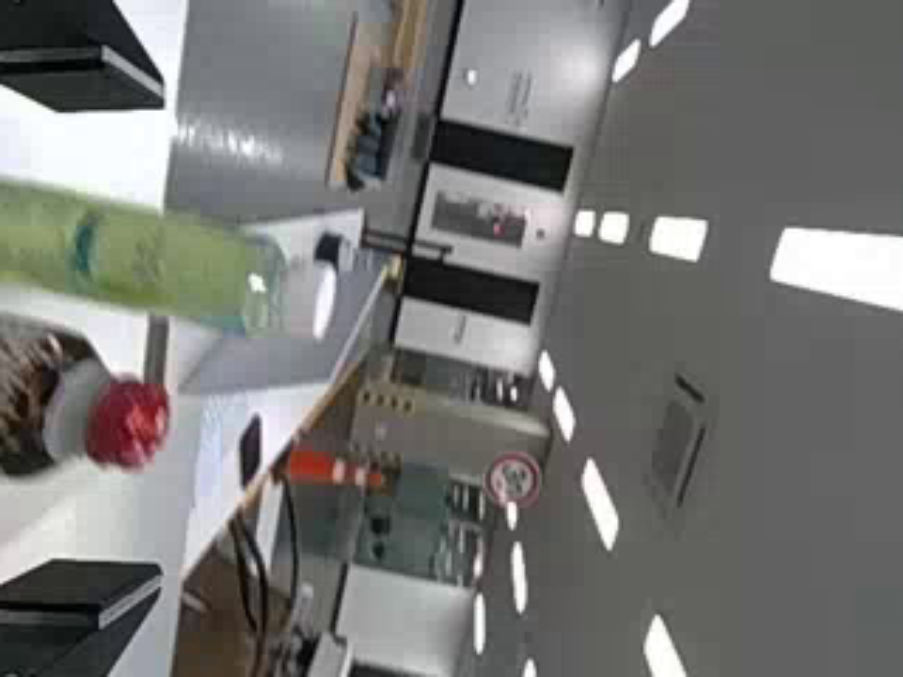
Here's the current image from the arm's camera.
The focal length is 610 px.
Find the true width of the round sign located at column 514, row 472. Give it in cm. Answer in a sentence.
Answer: That'd be about 44 cm.
